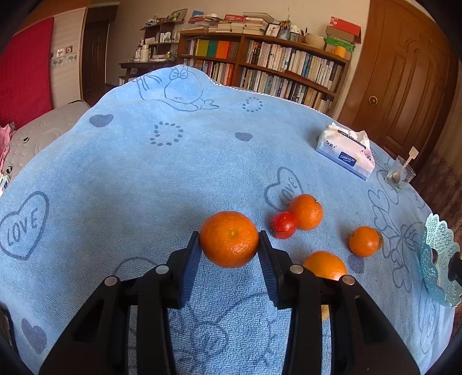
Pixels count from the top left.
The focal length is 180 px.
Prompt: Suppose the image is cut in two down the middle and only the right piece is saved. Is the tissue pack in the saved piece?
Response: yes

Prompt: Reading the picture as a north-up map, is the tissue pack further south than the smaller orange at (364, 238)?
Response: no

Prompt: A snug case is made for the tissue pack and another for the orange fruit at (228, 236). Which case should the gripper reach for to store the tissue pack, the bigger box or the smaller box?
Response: the bigger box

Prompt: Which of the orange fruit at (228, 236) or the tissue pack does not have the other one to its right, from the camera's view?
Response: the tissue pack

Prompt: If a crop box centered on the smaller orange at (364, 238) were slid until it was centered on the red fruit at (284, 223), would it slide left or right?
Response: left

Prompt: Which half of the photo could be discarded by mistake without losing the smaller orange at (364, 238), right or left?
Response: left

